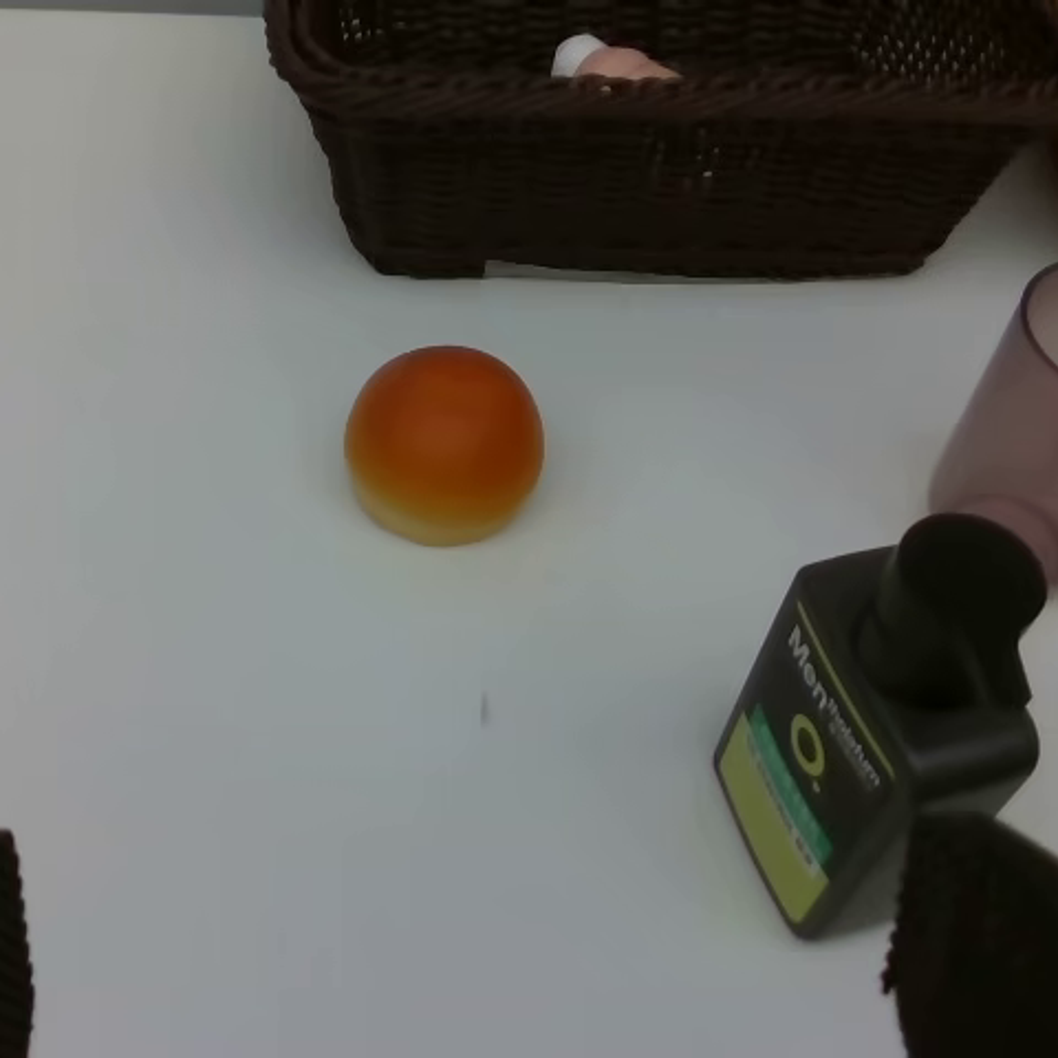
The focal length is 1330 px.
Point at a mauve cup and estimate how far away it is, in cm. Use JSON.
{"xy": [1037, 422], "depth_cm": 39.2}
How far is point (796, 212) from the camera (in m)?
0.491
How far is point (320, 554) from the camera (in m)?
0.448
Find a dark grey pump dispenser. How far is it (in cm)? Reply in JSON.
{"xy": [882, 757], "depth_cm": 30.8}
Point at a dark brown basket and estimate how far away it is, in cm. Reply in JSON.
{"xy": [433, 186], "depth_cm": 47.6}
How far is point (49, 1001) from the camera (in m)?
0.355
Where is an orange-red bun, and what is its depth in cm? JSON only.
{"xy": [444, 441], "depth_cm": 42.1}
